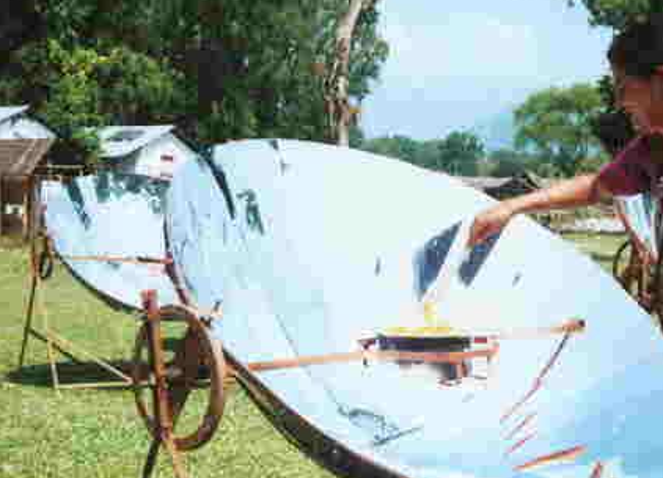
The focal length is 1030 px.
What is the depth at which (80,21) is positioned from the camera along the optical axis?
4066cm

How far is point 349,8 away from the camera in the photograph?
12434mm

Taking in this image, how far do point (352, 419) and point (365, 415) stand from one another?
6 centimetres

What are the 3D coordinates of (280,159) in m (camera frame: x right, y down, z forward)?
(-0.20, -0.31, 4.12)

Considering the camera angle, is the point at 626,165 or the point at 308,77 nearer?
the point at 626,165

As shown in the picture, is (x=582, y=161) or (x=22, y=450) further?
(x=582, y=161)

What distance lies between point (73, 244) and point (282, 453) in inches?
113

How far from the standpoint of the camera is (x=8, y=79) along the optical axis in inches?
1635

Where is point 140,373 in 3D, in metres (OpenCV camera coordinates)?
(-0.59, 0.42, 3.26)

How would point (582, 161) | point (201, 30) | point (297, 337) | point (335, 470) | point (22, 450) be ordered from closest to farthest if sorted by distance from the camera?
point (335, 470), point (297, 337), point (22, 450), point (201, 30), point (582, 161)

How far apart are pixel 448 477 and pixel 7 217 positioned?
24408 millimetres

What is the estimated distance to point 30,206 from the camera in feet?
28.8

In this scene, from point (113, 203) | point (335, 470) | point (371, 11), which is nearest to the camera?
point (335, 470)

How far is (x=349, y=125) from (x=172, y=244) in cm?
906

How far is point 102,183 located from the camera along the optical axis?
884 centimetres

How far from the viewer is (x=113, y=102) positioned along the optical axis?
43.3m

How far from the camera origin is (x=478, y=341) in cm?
383

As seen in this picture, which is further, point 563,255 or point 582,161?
point 582,161

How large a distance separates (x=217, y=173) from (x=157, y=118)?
145 ft

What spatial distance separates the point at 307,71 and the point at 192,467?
45393 millimetres

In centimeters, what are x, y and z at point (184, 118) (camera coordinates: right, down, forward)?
(-675, -555, 4839)

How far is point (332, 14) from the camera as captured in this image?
5756 centimetres

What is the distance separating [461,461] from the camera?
328cm
